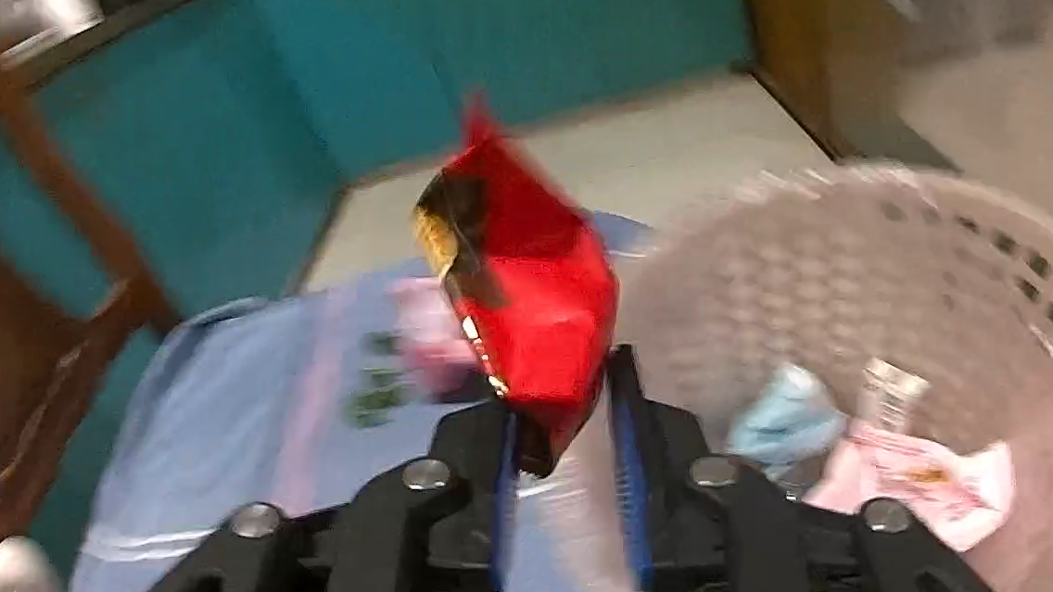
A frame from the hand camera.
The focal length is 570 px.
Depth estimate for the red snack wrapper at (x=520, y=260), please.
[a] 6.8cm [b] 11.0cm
b
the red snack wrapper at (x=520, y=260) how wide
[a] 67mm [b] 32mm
b
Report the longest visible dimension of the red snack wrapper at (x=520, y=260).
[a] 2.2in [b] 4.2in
a
